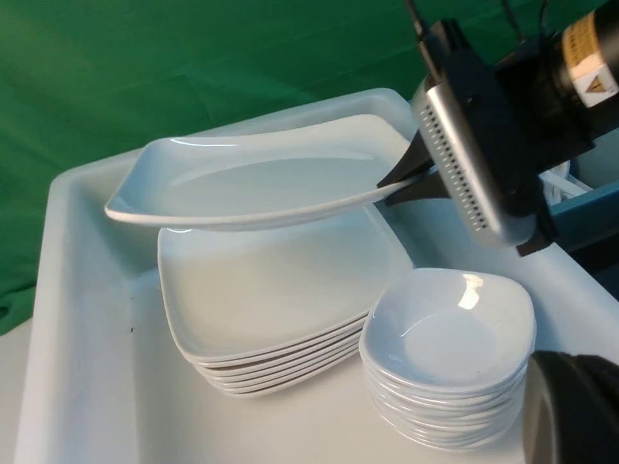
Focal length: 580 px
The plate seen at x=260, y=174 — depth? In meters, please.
0.604 meters
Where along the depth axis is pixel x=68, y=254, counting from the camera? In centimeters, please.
56.7 centimeters
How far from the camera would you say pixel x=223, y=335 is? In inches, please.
21.3 inches
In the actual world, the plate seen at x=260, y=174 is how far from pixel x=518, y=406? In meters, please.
0.331 meters
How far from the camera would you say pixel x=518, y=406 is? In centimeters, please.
44.5 centimeters
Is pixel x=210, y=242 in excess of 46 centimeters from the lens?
Yes
